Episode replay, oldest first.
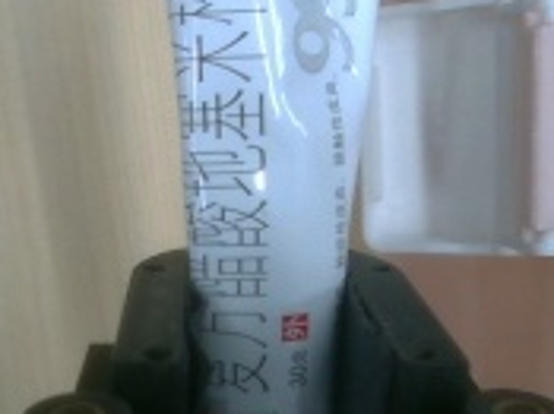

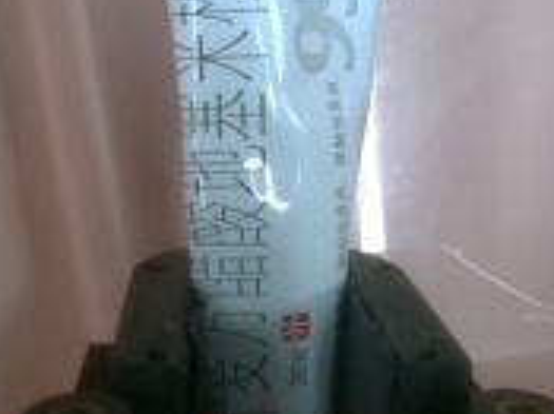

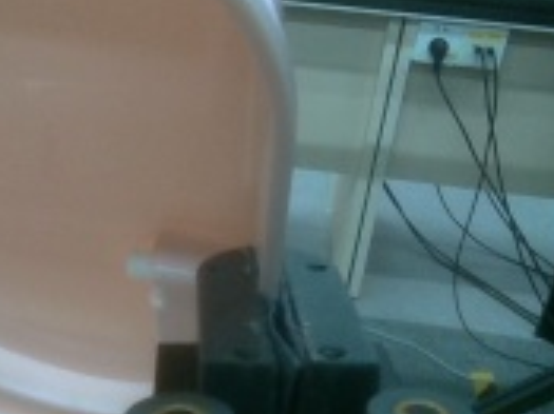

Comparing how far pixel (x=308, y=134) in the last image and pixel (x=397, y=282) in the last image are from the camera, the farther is pixel (x=397, y=282) in the last image.
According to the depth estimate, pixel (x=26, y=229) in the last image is 17 cm from the camera.
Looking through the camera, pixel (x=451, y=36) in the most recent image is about 140 cm away.
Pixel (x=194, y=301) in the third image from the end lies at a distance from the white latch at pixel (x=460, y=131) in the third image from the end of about 7 cm.
